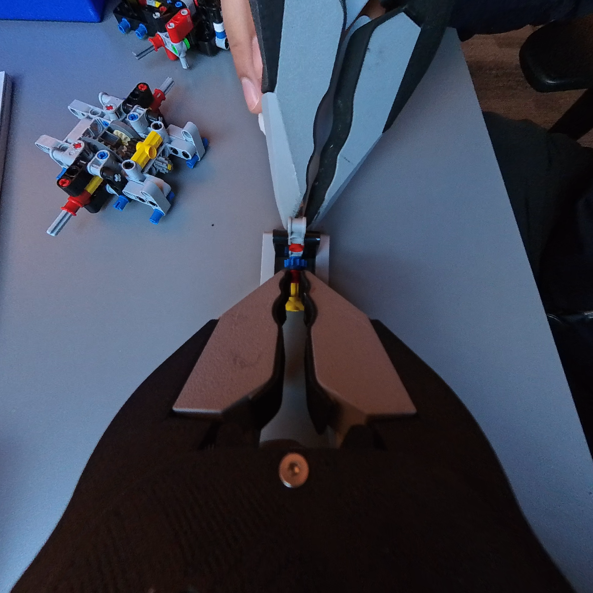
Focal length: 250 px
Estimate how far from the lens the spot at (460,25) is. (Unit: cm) 21.8 cm.
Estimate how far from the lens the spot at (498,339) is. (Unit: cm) 15.2 cm.
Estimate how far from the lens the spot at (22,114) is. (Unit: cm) 18.0 cm.
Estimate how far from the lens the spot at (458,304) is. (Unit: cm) 15.7 cm.
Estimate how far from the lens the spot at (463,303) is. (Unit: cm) 15.7 cm.
